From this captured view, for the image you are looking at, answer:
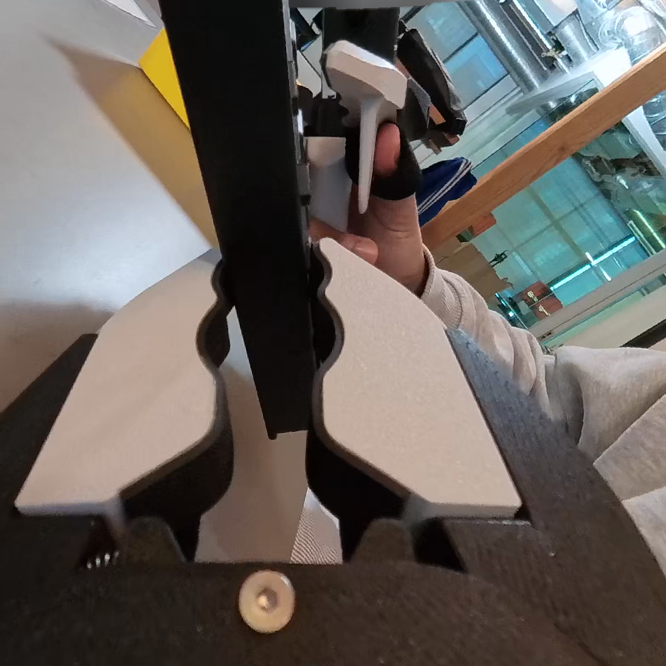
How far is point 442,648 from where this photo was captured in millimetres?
52

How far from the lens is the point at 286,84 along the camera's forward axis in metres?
0.081

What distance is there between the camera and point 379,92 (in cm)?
17.1

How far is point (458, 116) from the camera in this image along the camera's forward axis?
1633mm

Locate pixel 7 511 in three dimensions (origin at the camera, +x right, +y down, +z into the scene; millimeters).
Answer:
(-44, 24, 60)

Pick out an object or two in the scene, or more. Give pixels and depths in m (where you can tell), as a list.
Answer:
- long black USB hub (212, 28): 0.072 m
- yellow block (163, 71)

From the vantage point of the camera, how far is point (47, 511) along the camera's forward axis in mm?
61

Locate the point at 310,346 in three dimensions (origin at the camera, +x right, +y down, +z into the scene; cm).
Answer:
(-0.7, 0.3, 13.1)

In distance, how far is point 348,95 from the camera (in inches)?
6.98

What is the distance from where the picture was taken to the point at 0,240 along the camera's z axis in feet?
0.560

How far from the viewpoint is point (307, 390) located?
14.2cm
